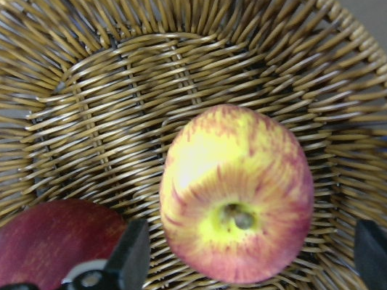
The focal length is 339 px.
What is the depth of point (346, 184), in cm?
19.3
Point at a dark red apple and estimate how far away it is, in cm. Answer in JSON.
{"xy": [49, 242], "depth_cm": 15.8}
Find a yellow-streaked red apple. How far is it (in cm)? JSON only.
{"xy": [237, 191], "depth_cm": 14.1}
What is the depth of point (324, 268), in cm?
20.7
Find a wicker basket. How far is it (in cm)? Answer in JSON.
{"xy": [200, 67], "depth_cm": 19.1}
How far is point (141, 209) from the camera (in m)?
0.21
